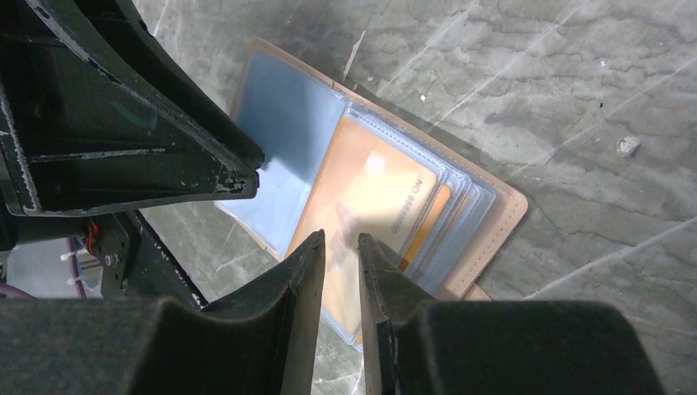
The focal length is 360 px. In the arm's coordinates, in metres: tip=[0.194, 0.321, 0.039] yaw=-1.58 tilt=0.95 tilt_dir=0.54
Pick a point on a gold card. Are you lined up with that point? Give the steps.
Gold card: at (373, 184)
Going straight down, the gripper lands at: (354, 236)
Error right in the image ≈ 0.011 m
Error up in the image ≈ 0.023 m
Image right, in the arm's axes = (cos(yaw), sin(yaw)) = (cos(-1.58), sin(-1.58)) = (-0.009, -1.000)
Image up, in the arm's axes = (-sin(yaw), cos(yaw)) = (1.000, -0.009)
Move = error right × image right + error up × image up = 0.011 × (-0.009, -1.000) + 0.023 × (1.000, -0.009) = (0.023, -0.011) m
New position = tip + move = (0.194, 0.321) + (0.023, -0.011) = (0.217, 0.310) m
Length of the move = √(0.023² + (-0.011)²) = 0.025 m
Lined up (within 0.02 m)? 0.025 ≥ 0.02, so no
